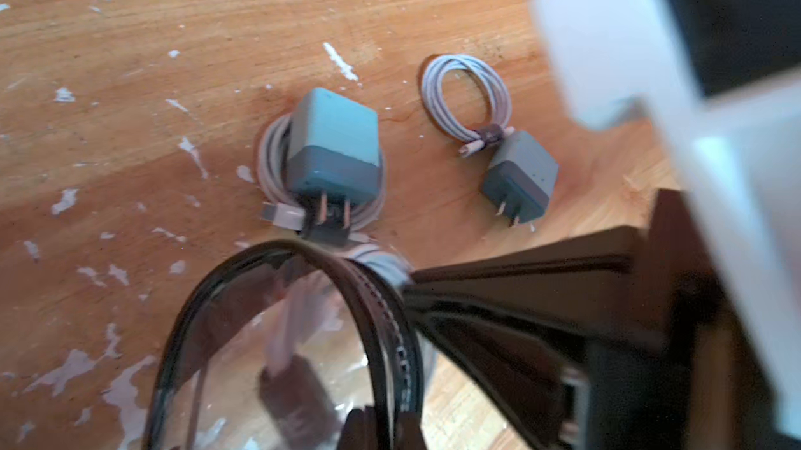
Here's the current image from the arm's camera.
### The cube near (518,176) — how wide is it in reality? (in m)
Roughly 0.046 meters.

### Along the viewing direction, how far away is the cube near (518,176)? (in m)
0.272 meters or so.

